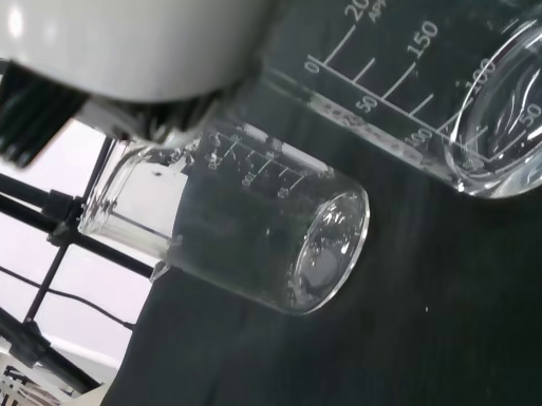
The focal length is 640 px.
Would you say pixel 321,47 sits under 0.2 m away from the camera?
Answer: yep
Pixel 454,379 is how far from the camera, in metres?
Answer: 0.167
What's the z-distance of pixel 316,261 from the camera, in metres?
Answer: 0.266
Which of pixel 426,251 and pixel 536,399 is the camera farther from?
Answer: pixel 426,251
What's the range from the camera to pixel 499,110, in metres?
Answer: 0.158
How far do you reckon pixel 536,399 is from pixel 321,47, in metres?
Answer: 0.091
Say whether pixel 320,136 is located less than 0.6 m from the camera that shot this.
Answer: yep
how far is pixel 499,110 from pixel 426,251 in real life
In metres, please.
Answer: 0.060
